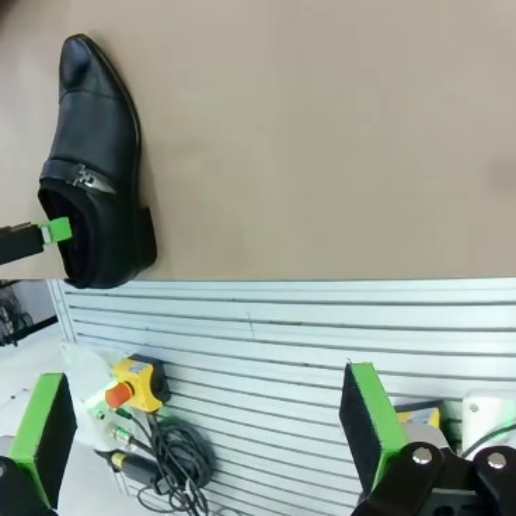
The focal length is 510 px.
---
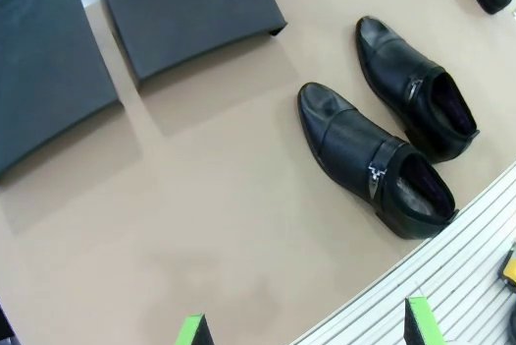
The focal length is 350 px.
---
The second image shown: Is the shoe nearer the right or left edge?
Right.

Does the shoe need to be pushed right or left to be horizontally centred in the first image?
Right.

